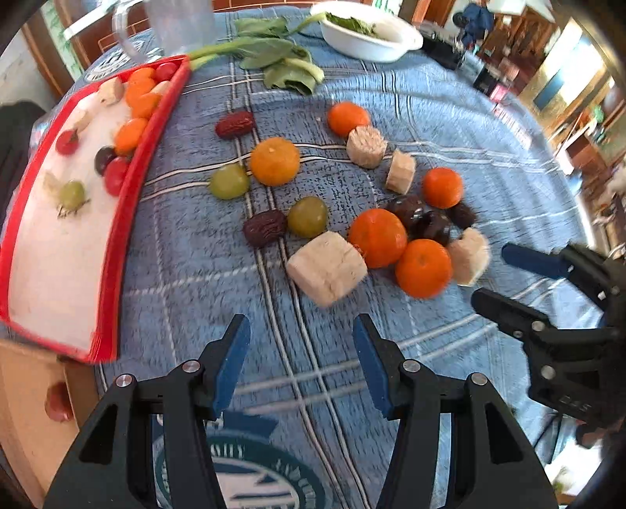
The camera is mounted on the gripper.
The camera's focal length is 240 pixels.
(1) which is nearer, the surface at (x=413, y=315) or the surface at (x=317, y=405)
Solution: the surface at (x=317, y=405)
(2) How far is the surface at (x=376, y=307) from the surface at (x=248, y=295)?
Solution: ~7.7 cm
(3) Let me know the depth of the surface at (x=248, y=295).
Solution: ~13.7 cm
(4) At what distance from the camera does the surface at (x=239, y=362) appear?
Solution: ~9.4 cm
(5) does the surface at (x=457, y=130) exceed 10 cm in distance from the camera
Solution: yes
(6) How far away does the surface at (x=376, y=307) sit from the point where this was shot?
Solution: ~14.1 cm
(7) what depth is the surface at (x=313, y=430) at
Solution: ~11.6 cm
